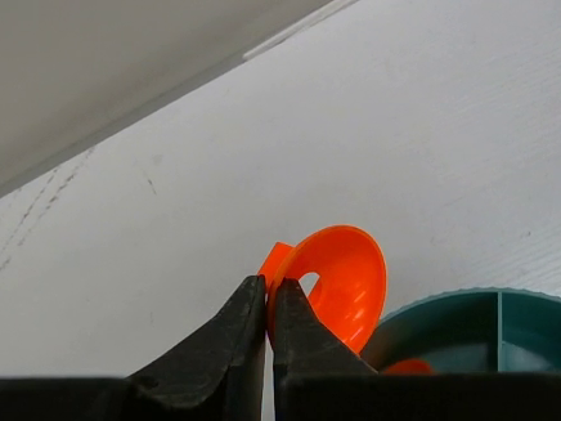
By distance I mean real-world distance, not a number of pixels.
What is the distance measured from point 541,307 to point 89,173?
14.11 inches

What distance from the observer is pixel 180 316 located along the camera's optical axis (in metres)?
0.342

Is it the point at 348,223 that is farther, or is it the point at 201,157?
the point at 201,157

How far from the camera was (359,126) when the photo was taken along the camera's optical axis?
1.145ft

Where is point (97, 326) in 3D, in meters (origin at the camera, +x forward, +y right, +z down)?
(0.364, -0.133, 0.084)

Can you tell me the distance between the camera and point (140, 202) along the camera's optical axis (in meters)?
0.393

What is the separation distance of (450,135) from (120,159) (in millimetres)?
260

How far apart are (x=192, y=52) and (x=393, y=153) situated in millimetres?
206

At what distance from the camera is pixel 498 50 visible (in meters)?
0.333

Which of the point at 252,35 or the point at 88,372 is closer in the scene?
the point at 88,372

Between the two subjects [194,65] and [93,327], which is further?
[194,65]

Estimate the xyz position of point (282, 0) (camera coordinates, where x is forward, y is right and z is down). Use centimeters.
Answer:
(41.9, 0.2, -17.1)

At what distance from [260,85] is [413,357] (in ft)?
0.795

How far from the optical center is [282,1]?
1.377 feet

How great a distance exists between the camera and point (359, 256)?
0.162 meters

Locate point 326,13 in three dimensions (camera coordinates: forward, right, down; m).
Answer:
(0.404, 0.036, -0.155)

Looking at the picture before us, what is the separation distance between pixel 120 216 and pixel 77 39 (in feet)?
0.456

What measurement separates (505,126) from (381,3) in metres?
0.141

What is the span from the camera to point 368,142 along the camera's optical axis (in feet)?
1.122

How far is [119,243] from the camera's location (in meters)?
0.385

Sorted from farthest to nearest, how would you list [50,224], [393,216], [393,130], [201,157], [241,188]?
[50,224] > [201,157] > [241,188] > [393,130] > [393,216]

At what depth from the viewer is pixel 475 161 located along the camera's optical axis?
0.310 m

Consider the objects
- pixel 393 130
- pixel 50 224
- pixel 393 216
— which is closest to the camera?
pixel 393 216
